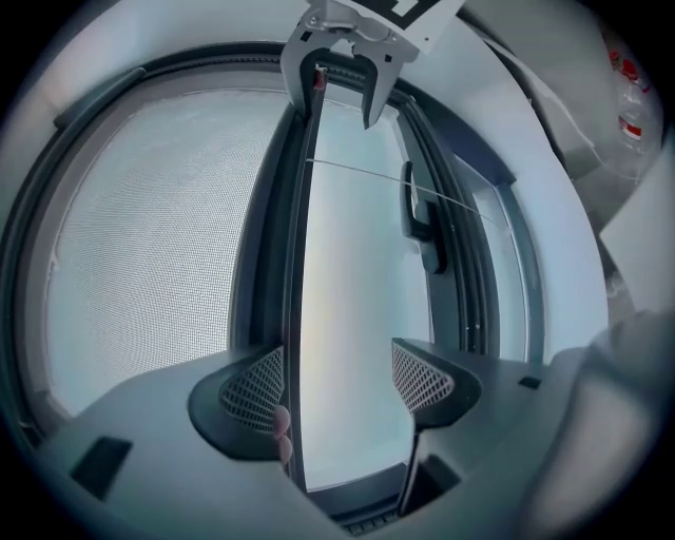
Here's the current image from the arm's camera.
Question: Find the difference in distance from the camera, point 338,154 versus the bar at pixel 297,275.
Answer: 154 millimetres

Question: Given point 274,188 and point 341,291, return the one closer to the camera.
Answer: Point 274,188

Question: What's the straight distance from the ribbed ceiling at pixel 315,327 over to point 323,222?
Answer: No ribbed ceiling in this image

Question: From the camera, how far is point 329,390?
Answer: 156 millimetres

